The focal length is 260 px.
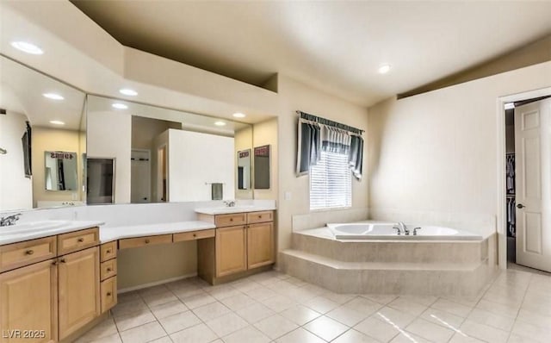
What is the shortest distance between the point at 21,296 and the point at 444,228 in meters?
4.59

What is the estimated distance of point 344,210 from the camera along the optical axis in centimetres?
471

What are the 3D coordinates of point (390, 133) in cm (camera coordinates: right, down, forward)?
(215, -72, 481)

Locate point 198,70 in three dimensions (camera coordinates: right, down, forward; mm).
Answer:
(-883, -1160, 2943)

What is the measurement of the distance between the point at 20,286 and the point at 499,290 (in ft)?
14.6

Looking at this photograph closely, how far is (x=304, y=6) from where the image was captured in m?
2.44

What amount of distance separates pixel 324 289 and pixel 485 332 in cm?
149

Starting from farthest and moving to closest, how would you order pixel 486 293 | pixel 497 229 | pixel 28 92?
pixel 497 229, pixel 486 293, pixel 28 92

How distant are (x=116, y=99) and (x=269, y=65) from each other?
194 centimetres

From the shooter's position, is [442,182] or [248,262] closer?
[248,262]

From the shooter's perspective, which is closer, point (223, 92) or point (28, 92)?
point (28, 92)

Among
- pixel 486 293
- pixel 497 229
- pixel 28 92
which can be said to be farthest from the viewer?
pixel 497 229

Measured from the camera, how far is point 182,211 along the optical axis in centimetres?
340

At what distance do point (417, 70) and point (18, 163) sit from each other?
4843mm

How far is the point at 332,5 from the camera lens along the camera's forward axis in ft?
8.04

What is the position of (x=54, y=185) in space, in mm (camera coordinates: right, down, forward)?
(-2116, 136, 2461)

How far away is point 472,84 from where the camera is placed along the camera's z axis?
383 centimetres

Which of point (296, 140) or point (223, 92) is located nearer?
point (223, 92)

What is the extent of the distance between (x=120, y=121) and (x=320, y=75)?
9.06ft

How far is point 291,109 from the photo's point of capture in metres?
3.89

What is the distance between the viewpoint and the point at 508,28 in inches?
123

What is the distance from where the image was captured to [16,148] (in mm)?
2150

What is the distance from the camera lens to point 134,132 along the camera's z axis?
10.2 feet
